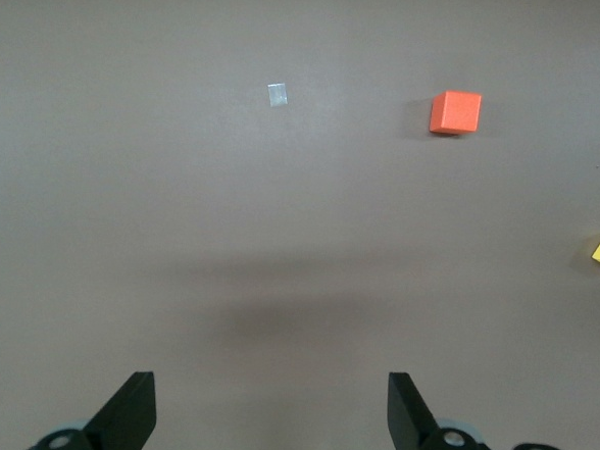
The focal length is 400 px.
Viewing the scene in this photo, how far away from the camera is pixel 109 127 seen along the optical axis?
0.569m

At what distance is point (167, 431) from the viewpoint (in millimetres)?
638

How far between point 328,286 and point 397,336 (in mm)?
140

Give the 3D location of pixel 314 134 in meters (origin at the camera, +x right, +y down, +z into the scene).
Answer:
(0.022, -0.132, 0.580)

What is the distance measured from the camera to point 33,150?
570mm

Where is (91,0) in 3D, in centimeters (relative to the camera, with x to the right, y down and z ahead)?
(-28.8, -31.0, 54.4)

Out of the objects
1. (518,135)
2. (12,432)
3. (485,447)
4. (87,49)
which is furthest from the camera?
(12,432)

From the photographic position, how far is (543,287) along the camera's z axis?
0.623 meters

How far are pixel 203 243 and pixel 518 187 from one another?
48.6 cm

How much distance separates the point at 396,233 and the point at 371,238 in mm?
38

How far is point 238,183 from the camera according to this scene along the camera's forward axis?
0.586 metres

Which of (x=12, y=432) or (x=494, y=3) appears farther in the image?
(x=12, y=432)

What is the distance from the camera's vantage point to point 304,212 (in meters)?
0.595

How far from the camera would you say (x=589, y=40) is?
57.2cm

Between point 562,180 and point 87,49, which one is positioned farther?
point 562,180

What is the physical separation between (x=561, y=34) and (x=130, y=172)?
657 mm

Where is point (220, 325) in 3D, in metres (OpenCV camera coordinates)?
(-0.124, 0.157, 0.616)

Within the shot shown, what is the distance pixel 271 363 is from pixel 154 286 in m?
0.221

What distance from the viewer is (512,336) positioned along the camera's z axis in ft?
2.079

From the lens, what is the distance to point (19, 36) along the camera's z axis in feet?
1.797

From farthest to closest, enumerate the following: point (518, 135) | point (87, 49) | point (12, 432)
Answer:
point (12, 432)
point (518, 135)
point (87, 49)

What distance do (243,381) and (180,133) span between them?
15.63 inches

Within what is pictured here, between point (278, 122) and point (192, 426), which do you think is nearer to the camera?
point (278, 122)
